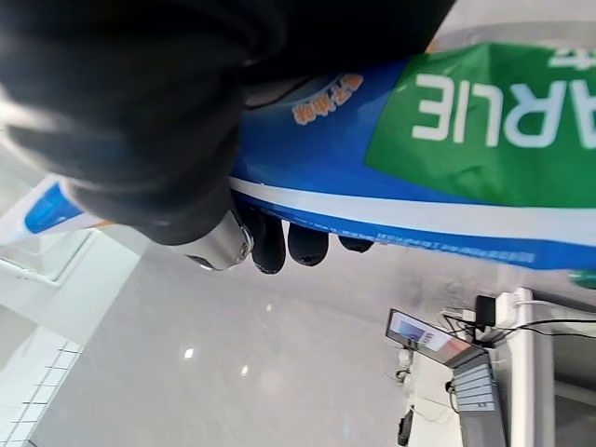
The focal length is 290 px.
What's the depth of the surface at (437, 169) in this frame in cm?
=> Around 7.8 centimeters
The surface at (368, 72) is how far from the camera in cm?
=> Around 8.1 centimeters
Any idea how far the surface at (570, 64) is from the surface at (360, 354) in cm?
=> Around 147.3 centimeters
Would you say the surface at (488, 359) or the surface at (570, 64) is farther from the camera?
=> The surface at (488, 359)
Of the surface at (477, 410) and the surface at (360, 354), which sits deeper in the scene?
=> The surface at (360, 354)
